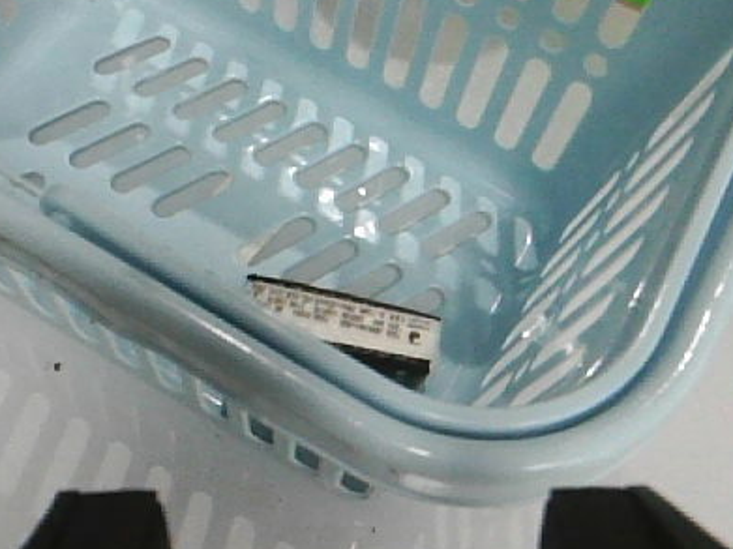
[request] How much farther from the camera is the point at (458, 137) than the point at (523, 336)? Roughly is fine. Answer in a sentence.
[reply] Taking the point at (523, 336) as the reference, the point at (458, 137) is farther away by 88mm.
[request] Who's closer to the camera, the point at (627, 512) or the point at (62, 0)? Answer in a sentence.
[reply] Looking at the point at (627, 512) and the point at (62, 0), what sits nearer the lens is the point at (627, 512).
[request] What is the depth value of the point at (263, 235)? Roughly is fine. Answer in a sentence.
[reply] In camera coordinates, the point at (263, 235) has a depth of 404mm.
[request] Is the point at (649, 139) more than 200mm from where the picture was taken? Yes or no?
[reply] Yes
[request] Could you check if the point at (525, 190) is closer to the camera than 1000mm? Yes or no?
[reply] Yes
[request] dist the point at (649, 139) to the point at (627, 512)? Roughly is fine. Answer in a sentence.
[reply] The actual distance between the point at (649, 139) and the point at (627, 512) is close to 254mm.
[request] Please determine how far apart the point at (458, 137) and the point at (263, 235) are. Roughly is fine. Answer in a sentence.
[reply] The straight-line distance between the point at (458, 137) and the point at (263, 235) is 100mm.
